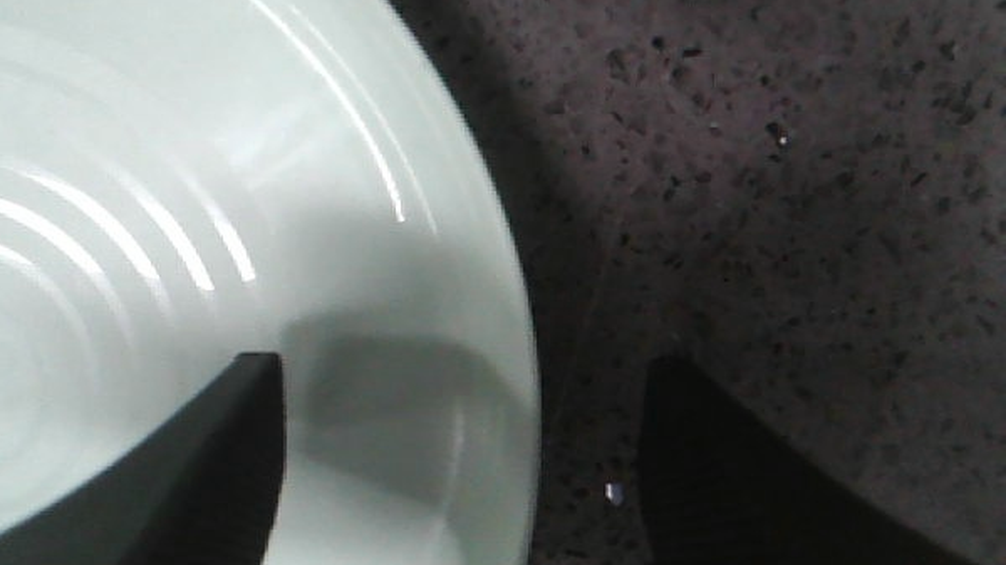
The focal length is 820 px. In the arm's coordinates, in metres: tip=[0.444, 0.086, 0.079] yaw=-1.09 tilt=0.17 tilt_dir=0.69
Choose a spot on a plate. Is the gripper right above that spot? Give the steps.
Plate: at (207, 158)
Going straight down, the gripper lands at: (468, 380)
Gap right in the picture ≈ -0.042 m
Gap up in the picture ≈ 0.034 m
Picture right, in the arm's axes = (cos(yaw), sin(yaw)) = (cos(-1.09), sin(-1.09)) = (0.462, -0.887)
Picture up, in the arm's axes = (-sin(yaw), cos(yaw)) = (0.887, 0.462)
Move = gap right * picture right + gap up * picture up = -0.042 * (0.462, -0.887) + 0.034 * (0.887, 0.462) = (0.011, 0.053) m
Goal = tip + move = (0.444, 0.086) + (0.011, 0.053) = (0.455, 0.139) m
Distance to move = sqrt(0.011^2 + 0.053^2) = 0.054 m
Lined up (within 0.02 m)? 0.054 >= 0.02, so no
